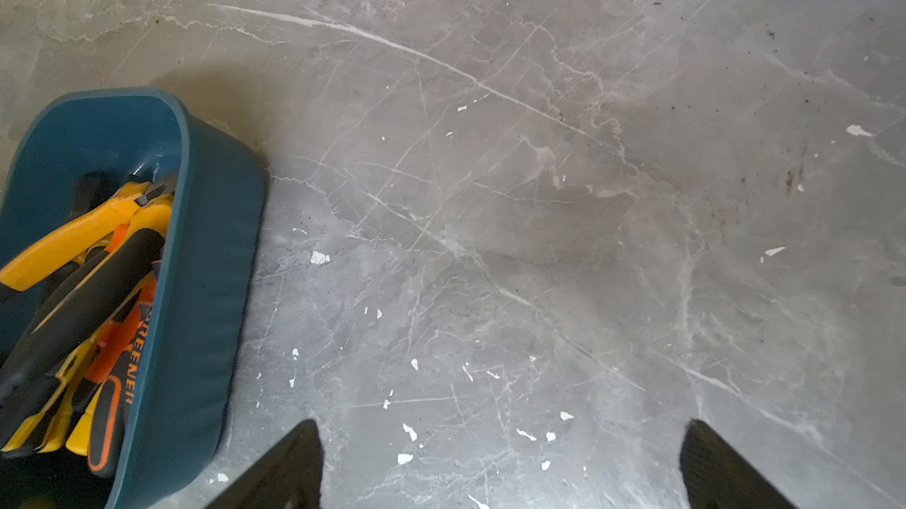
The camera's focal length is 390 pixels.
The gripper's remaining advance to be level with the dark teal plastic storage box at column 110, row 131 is twenty-two centimetres.
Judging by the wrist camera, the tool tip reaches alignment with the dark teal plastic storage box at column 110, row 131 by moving up.
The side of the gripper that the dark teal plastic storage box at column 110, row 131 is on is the left.
